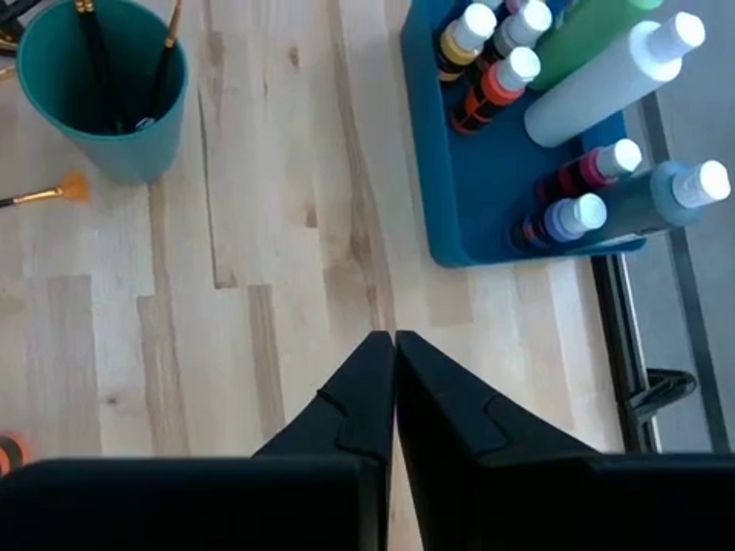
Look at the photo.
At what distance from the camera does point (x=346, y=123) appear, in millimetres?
~439 millimetres
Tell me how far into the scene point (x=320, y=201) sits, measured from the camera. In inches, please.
~16.6 inches
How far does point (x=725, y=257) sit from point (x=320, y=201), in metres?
~1.824 metres
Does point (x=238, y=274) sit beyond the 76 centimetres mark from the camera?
nope
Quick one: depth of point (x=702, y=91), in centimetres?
~181.1 centimetres
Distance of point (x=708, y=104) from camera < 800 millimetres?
nope
